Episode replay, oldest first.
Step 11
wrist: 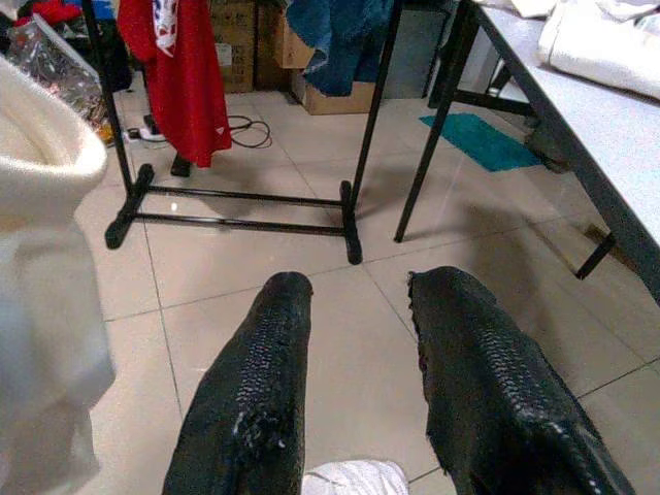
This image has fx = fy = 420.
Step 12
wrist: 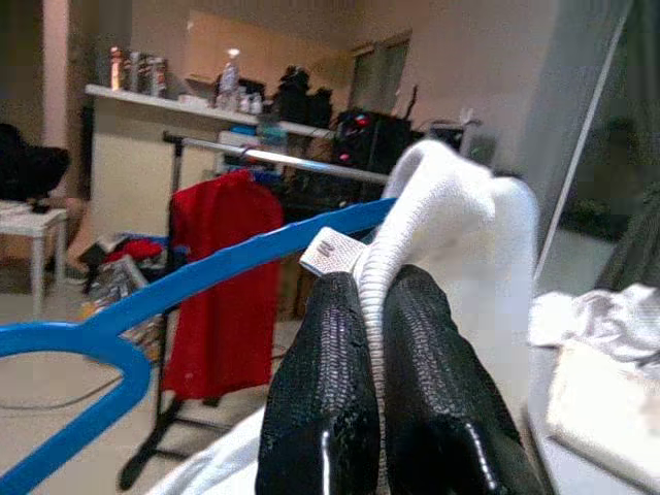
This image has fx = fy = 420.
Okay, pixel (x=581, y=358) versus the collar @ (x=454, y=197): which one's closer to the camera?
collar @ (x=454, y=197)
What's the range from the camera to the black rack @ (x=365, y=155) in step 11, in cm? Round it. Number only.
109
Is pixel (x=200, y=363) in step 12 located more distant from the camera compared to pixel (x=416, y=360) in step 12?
yes
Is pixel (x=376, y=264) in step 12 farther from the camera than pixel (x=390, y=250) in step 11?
no
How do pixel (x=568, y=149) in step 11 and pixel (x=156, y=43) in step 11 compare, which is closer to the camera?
pixel (x=568, y=149) in step 11
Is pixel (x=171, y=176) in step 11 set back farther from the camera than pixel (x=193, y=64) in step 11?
yes
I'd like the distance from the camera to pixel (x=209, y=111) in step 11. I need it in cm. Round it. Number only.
98
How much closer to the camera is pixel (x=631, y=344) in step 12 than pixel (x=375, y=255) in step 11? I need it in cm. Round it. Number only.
51
